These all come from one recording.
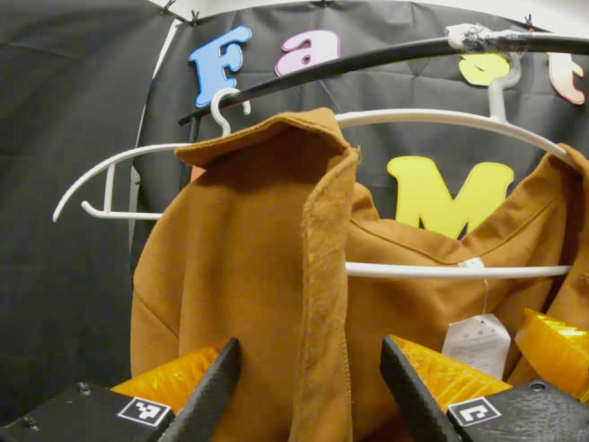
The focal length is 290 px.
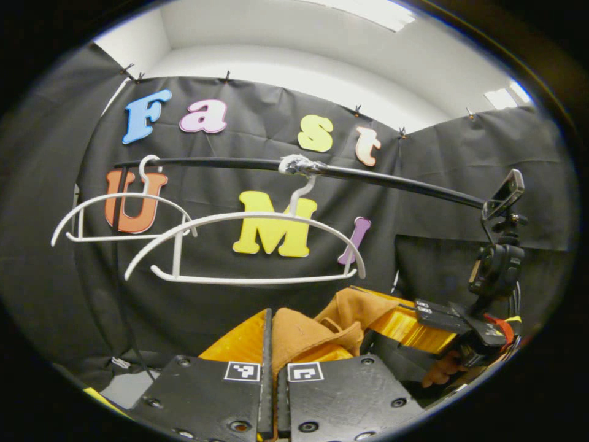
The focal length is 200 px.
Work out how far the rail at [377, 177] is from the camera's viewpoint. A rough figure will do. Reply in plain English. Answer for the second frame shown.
Maybe 9 inches.
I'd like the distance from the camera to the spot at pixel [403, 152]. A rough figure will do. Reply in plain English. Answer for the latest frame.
The depth is 38 inches.
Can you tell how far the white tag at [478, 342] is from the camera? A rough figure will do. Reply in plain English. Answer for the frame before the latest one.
5 inches from the camera.
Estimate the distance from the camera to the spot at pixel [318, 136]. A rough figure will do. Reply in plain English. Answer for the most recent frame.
About 33 inches.
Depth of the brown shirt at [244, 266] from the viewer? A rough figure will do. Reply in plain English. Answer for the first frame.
It's roughly 5 inches from the lens.
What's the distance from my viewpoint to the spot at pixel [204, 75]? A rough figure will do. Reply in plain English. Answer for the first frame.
Depth: 35 inches.
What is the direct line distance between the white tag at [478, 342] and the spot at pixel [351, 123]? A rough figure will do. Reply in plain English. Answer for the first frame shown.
Estimated: 6 inches.
